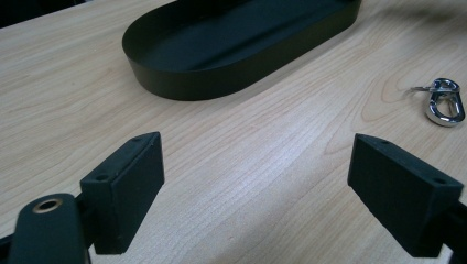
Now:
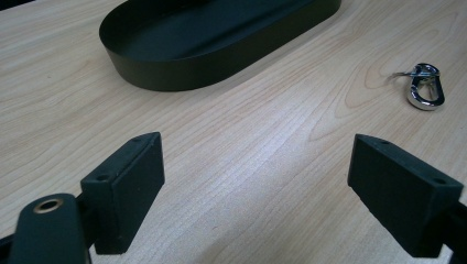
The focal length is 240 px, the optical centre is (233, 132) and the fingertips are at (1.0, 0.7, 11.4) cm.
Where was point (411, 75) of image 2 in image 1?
[430, 90]
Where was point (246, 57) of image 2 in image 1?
[262, 69]
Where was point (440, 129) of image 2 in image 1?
[460, 146]
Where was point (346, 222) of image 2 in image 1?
[362, 238]
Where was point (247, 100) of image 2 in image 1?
[263, 111]
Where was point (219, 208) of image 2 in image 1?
[235, 218]
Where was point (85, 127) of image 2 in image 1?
[106, 133]
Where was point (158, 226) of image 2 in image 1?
[175, 233]
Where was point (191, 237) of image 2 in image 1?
[207, 245]
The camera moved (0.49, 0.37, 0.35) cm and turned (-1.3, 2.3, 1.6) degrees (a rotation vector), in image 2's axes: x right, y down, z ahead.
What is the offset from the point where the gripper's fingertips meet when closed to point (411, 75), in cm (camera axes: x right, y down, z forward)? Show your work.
Match in image 1: (430, 90)
Lens distortion: small
Without the rotation = (430, 90) rotated by (1.3, -2.3, -1.6) degrees = (414, 81)
Parallax in y = 81 − 75 = 6 px, too small to triangulate
Depth by eye ≈ 18.6 cm
Right of the camera = (x − centre x) × depth / focal length = (411 − 233) × 18.6 / 240 = 13.8 cm
Down from the camera = (y − centre y) × depth / focal length = (75 − 132) × 18.6 / 240 = -4.4 cm
From the fingertips = (right, down, depth) − fingertips = (13.8, -4.4, 18.6) − (1.0, 0.7, 11.4) = (12.8, -5.1, 7.2) cm
Would the fingertips close on that exact spot? no
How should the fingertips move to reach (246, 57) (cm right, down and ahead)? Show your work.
Match in image 1: (262, 69)
Lens distortion: small
Without the rotation = (262, 69) rotated by (1.3, -2.3, -1.6) degrees = (251, 63)
Parallax in y = 63 − 57 = 6 px, too small to triangulate
Depth by eye ≈ 21.1 cm
Right of the camera = (x − centre x) × depth / focal length = (246 − 233) × 21.1 / 240 = 1.1 cm
Down from the camera = (y − centre y) × depth / focal length = (57 − 132) × 21.1 / 240 = -6.6 cm
From the fingertips = (right, down, depth) − fingertips = (1.1, -6.6, 21.1) − (1.0, 0.7, 11.4) = (0.1, -7.3, 9.7) cm
Would the fingertips close on that exact spot? no
